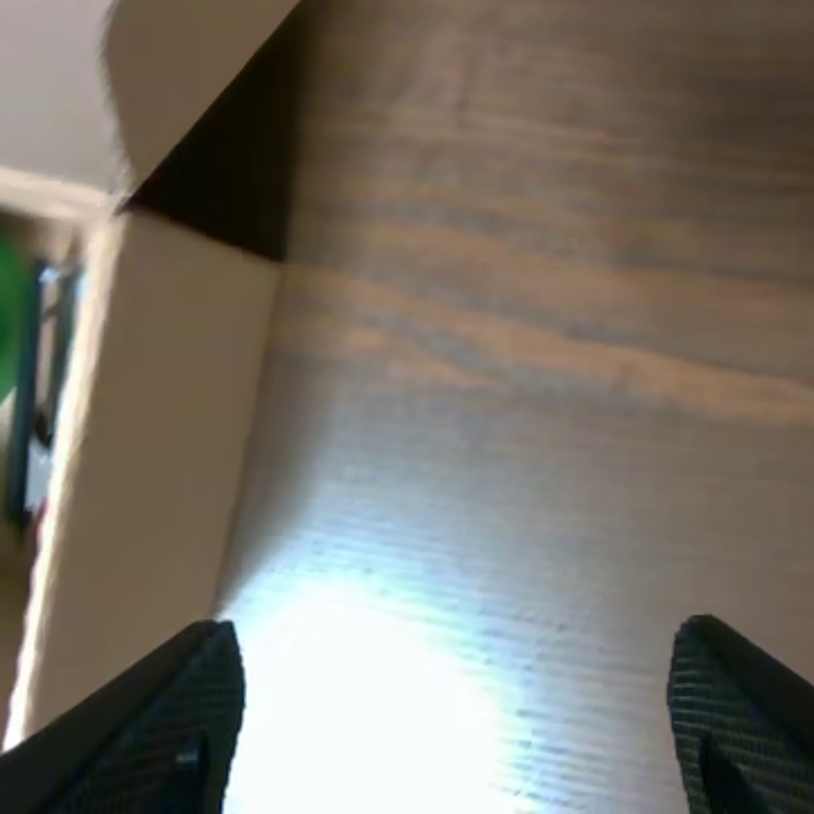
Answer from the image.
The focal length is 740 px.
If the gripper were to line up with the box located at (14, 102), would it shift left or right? Left.
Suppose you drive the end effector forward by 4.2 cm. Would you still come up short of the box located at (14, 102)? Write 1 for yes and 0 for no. 1
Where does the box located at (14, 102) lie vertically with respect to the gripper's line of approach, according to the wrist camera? Up 6.5 cm.
